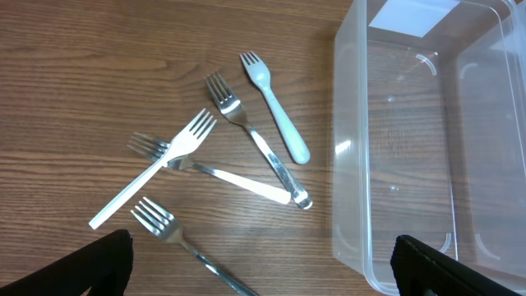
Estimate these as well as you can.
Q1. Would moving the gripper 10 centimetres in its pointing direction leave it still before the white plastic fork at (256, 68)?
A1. yes

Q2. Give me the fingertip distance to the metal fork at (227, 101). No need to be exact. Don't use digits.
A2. twenty-four centimetres

